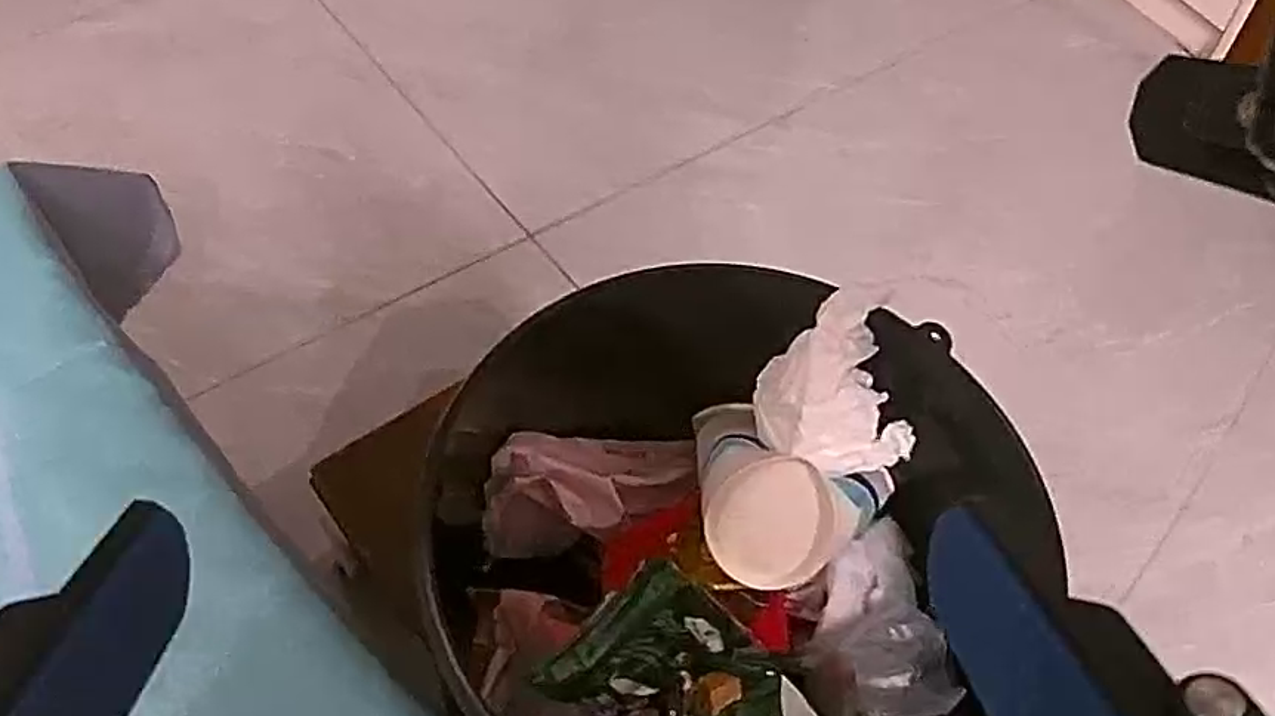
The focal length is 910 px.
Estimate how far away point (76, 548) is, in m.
0.261
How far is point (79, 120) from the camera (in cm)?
84.0
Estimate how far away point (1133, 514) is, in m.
0.655
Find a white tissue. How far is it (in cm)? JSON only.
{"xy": [817, 401], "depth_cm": 30.6}
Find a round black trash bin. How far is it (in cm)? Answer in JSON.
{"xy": [629, 354], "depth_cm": 33.6}
